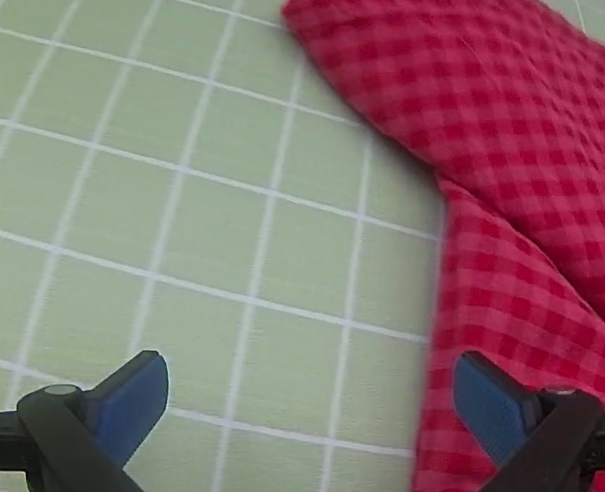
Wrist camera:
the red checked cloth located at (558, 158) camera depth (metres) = 0.242
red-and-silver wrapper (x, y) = Red-and-silver wrapper not found
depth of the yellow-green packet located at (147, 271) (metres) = Yellow-green packet not found
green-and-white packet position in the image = Green-and-white packet not found
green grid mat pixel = (42, 96)
